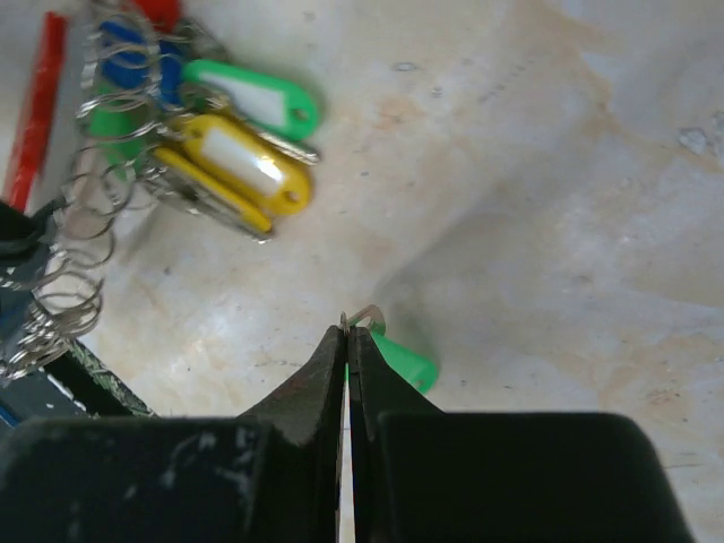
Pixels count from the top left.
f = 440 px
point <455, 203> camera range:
151 mm.
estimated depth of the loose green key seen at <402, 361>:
173 mm.
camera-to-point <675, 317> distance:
143 mm.
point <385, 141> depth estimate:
150 mm.
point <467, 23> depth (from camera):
129 mm.
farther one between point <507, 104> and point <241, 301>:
Point <241, 301>.
